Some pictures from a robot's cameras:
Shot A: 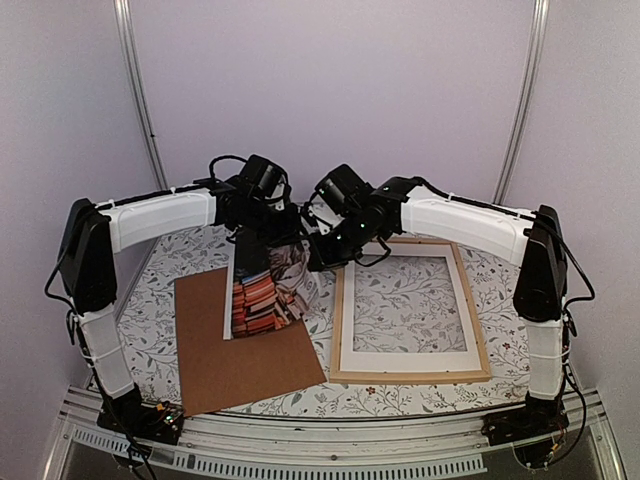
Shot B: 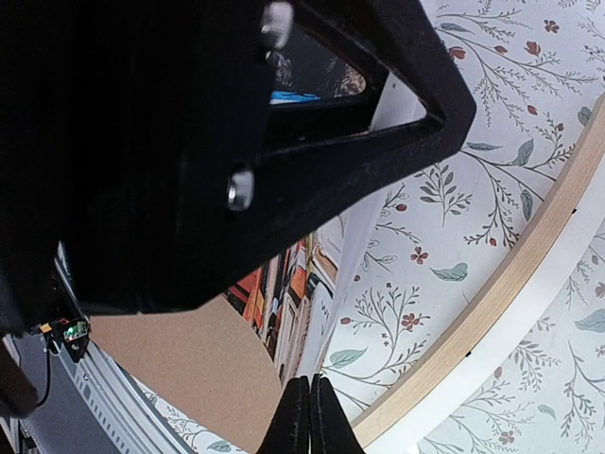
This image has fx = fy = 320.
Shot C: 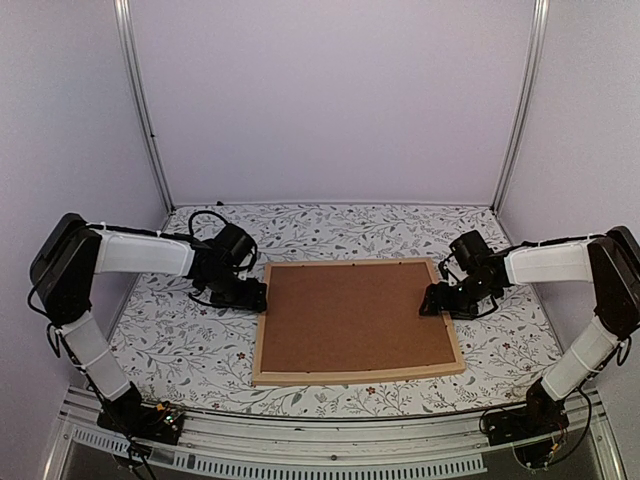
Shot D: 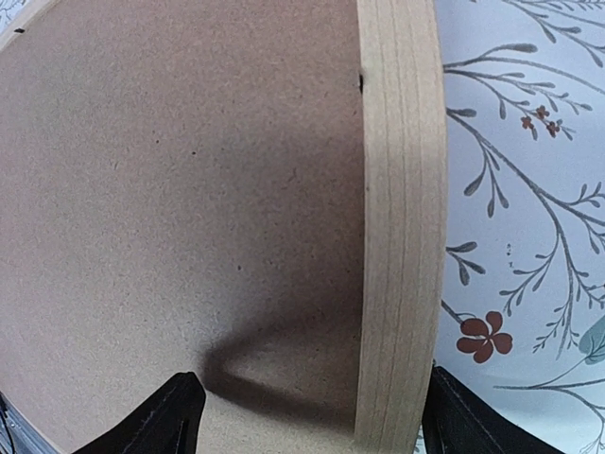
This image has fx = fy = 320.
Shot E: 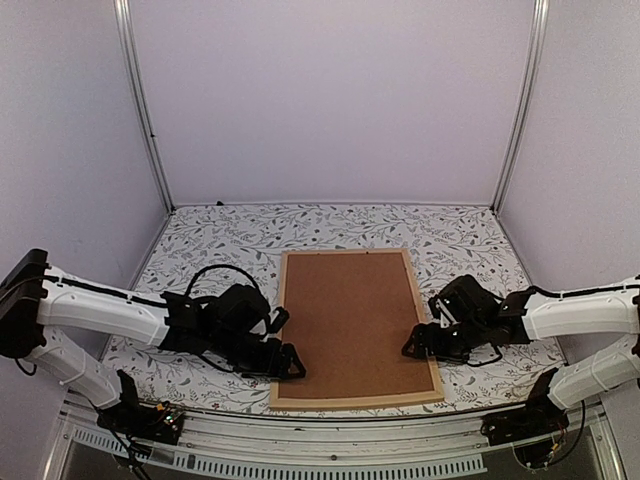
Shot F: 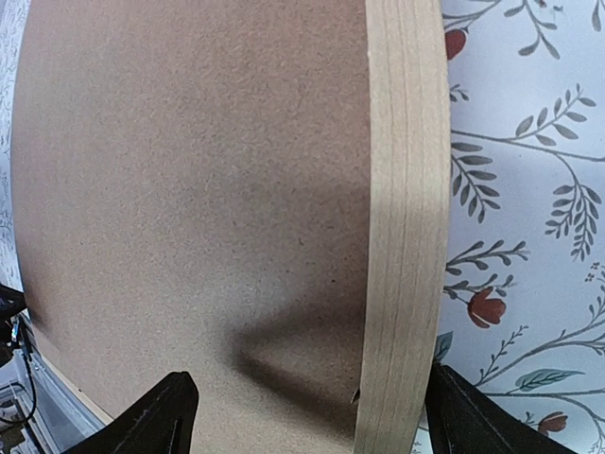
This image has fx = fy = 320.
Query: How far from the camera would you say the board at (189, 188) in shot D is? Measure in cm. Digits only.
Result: 10.1
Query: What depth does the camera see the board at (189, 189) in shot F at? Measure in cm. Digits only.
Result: 11.3
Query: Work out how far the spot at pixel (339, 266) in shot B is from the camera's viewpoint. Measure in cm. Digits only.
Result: 9.8
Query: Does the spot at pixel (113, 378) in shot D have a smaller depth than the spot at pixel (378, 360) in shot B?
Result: Yes
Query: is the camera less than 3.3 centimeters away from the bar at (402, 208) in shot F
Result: No
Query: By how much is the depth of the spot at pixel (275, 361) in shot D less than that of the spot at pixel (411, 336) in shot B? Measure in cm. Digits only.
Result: 12.2
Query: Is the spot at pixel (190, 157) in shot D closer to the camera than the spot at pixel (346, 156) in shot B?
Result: No
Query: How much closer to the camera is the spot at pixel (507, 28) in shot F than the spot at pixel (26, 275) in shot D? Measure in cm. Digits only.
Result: 6.1
